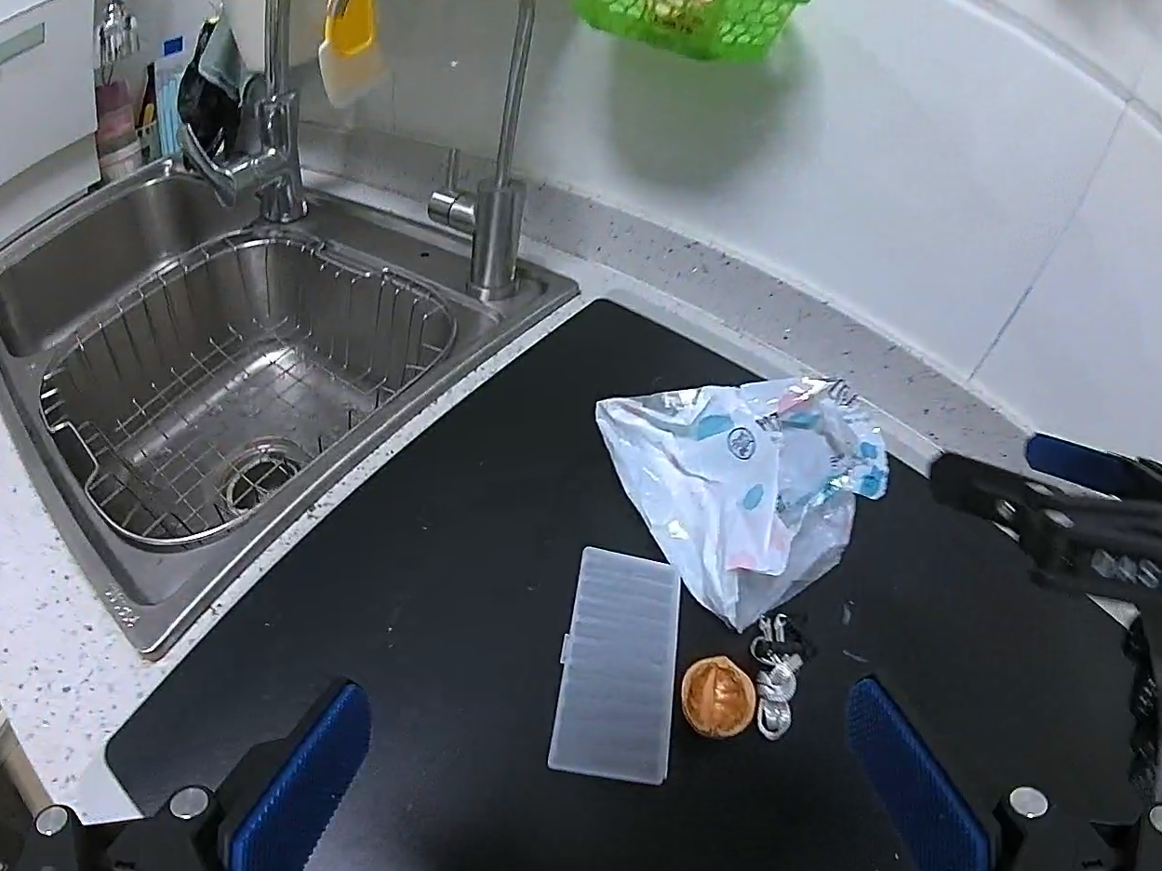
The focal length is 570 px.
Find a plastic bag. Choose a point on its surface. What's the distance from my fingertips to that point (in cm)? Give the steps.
Where the fingertips would meet: at (601, 670), depth ≈ 13.1 cm
Plastic bag: at (741, 479), depth ≈ 26.9 cm
Ahead = object depth - fingertip depth = 26.9 - 13.1 = 13.8 cm
Right of the fingertips ≈ 6.7 cm
Down from the fingertips ≈ -5.5 cm
Straight-line distance = √(ahead² + right² + down²) = √(13.8² + 6.7² + (-5.5)²) = 16.3 cm
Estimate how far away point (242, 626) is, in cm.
22.4
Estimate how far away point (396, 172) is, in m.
0.498
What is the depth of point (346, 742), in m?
0.096
